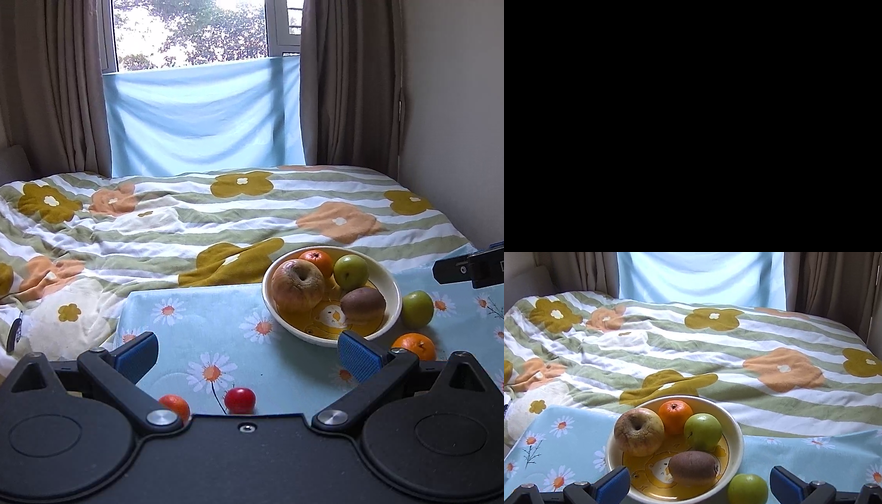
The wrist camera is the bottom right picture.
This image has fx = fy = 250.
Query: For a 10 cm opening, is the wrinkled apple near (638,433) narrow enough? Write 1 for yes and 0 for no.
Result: 1
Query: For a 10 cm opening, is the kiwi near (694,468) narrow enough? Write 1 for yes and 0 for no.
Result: 1
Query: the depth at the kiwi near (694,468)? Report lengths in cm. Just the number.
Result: 31.1
